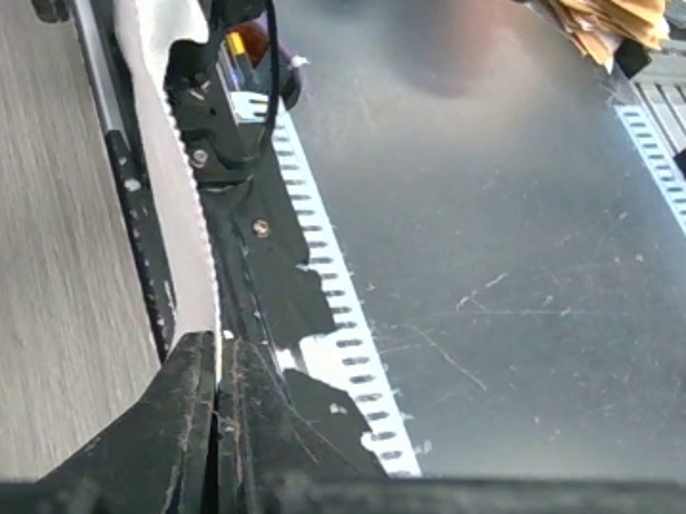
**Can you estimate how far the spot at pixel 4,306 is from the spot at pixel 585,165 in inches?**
18.7

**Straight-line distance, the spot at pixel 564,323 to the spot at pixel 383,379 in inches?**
6.4

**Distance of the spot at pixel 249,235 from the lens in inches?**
18.9

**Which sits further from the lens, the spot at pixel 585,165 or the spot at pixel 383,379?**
spot at pixel 585,165

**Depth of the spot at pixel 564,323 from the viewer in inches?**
22.8

